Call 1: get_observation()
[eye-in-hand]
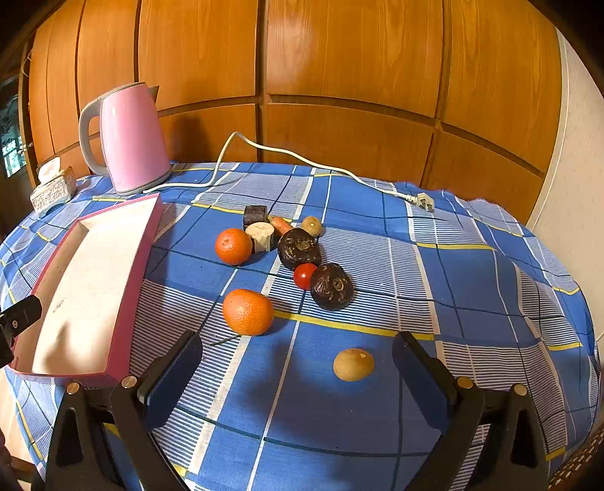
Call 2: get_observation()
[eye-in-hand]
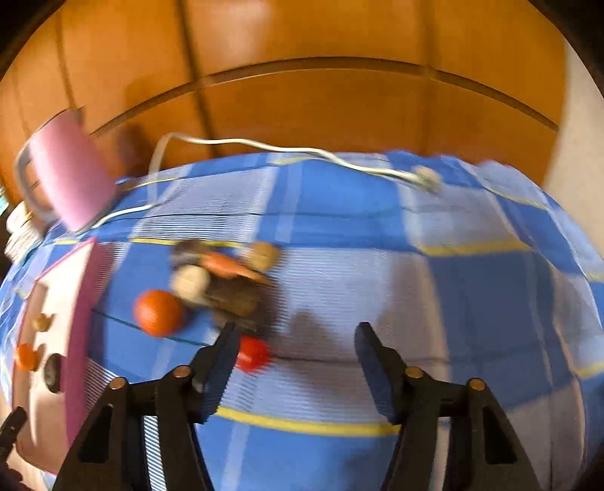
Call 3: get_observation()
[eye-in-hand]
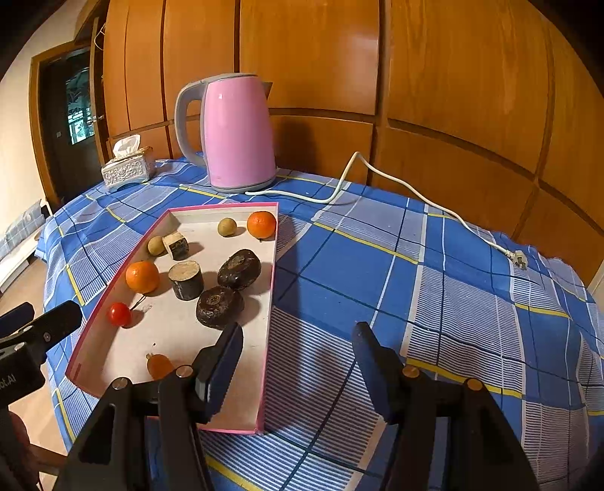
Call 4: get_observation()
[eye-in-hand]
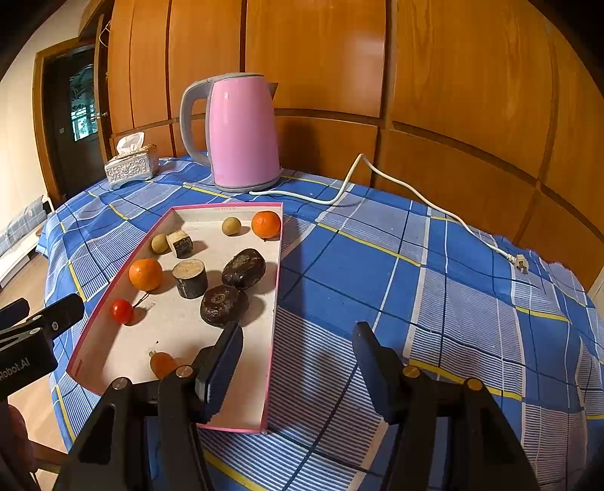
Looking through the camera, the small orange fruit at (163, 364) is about 15 cm away.
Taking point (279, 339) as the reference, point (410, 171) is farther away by 23 cm.
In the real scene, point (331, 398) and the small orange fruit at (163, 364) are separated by 14 cm, point to point.
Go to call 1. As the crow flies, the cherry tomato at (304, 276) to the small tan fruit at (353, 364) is 10 cm.
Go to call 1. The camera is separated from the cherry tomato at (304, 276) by 22 cm.
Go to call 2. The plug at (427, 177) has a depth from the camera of 25 cm.
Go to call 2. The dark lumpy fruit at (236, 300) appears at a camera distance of 16 cm.
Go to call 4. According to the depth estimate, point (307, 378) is 17 cm from the camera.
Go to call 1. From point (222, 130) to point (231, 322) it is 48 cm.
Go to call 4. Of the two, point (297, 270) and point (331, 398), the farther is point (297, 270).
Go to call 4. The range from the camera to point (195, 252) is 29 cm.
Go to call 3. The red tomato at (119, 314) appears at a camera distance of 18 cm.
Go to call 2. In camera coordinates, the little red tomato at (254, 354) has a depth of 14 cm.
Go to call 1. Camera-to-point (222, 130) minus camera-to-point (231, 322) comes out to 30 cm.
